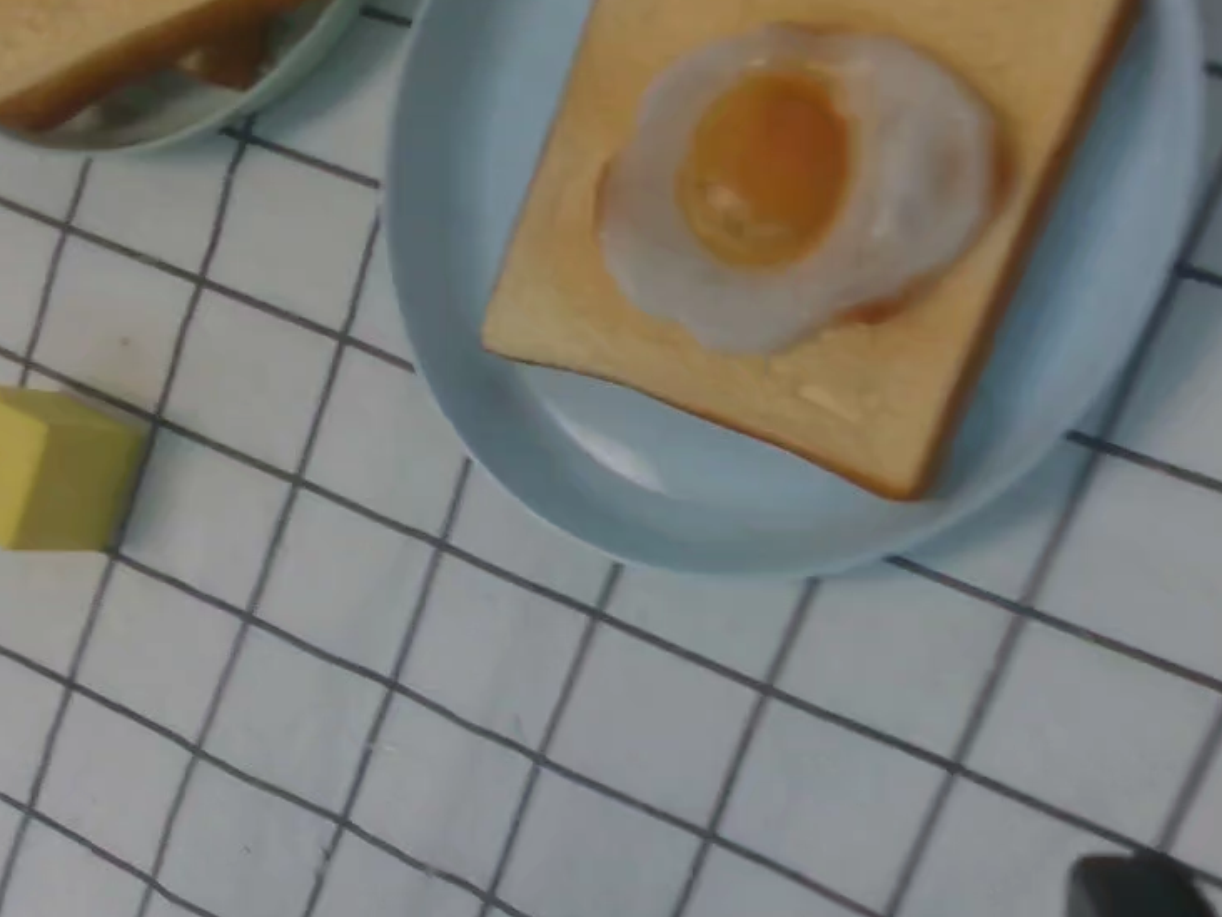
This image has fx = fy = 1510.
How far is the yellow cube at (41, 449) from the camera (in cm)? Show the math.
Actual span ≈ 4.5 cm
Edge pixels: (1, 546), (65, 395)
Span in the image = √((65 − 1)² + (546 − 395)²) = 164 px
Depth = focal length × actual span / span in the image = 1510 × 4.5 / 164 = 41.4 cm
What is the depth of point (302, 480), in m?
0.415
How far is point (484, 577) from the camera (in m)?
0.396
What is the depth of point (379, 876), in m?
0.409
